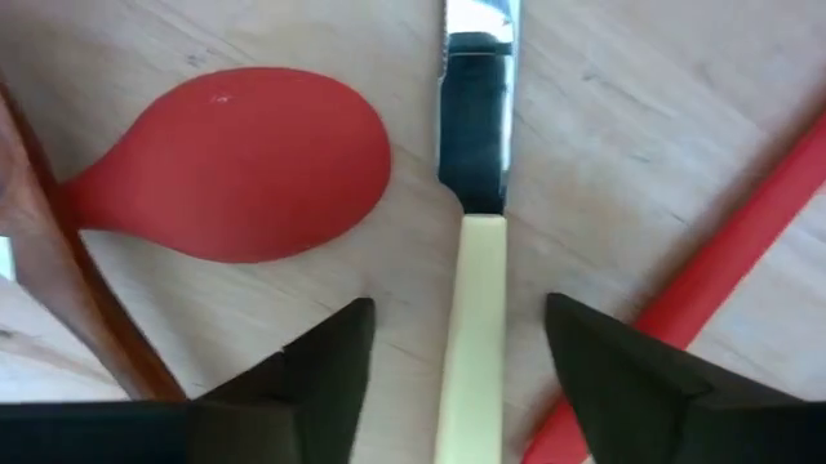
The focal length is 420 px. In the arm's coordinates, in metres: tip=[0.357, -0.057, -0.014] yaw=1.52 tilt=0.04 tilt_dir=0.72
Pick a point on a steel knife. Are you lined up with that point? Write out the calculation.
Steel knife: at (471, 245)
Where the gripper would land: (455, 308)
Gap right in the picture ~ 0.002 m
Gap up in the picture ~ 0.024 m
Picture right, in the arm's axes = (cos(yaw), sin(yaw)) = (cos(1.52), sin(1.52)) = (0.051, 0.999)
Picture up, in the arm's axes = (-sin(yaw), cos(yaw)) = (-0.999, 0.051)
Move = gap right * picture right + gap up * picture up = 0.002 * (0.051, 0.999) + 0.024 * (-0.999, 0.051) = (-0.024, 0.003) m
New position = tip + move = (0.357, -0.057) + (-0.024, 0.003) = (0.333, -0.054) m
Distance to move = sqrt((-0.024)**2 + 0.003**2) = 0.024 m
Lined up (within 0.02 m)? 0.024 >= 0.02, so no
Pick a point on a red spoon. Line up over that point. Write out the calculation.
Red spoon: at (239, 164)
Where the gripper would land: (455, 308)
Gap right in the picture ~ -0.045 m
Gap up in the picture ~ 0.042 m
Picture right, in the arm's axes = (cos(yaw), sin(yaw)) = (cos(1.52), sin(1.52)) = (0.051, 0.999)
Picture up, in the arm's axes = (-sin(yaw), cos(yaw)) = (-0.999, 0.051)
Move = gap right * picture right + gap up * picture up = -0.045 * (0.051, 0.999) + 0.042 * (-0.999, 0.051) = (-0.044, -0.043) m
New position = tip + move = (0.357, -0.057) + (-0.044, -0.043) = (0.313, -0.100) m
Distance to move = sqrt((-0.044)**2 + (-0.043)**2) = 0.062 m
Lined up already (within 0.02 m)? 0.062 >= 0.02, so no
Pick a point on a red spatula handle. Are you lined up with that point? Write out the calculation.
Red spatula handle: at (723, 258)
Where the gripper would land: (455, 308)
Gap right in the picture ~ 0.060 m
Gap up in the picture ~ 0.018 m
Picture right, in the arm's axes = (cos(yaw), sin(yaw)) = (cos(1.52), sin(1.52)) = (0.051, 0.999)
Picture up, in the arm's axes = (-sin(yaw), cos(yaw)) = (-0.999, 0.051)
Move = gap right * picture right + gap up * picture up = 0.060 * (0.051, 0.999) + 0.018 * (-0.999, 0.051) = (-0.015, 0.061) m
New position = tip + move = (0.357, -0.057) + (-0.015, 0.061) = (0.342, 0.004) m
Distance to move = sqrt((-0.015)**2 + 0.061**2) = 0.063 m
Lined up (within 0.02 m)? 0.063 >= 0.02, so no
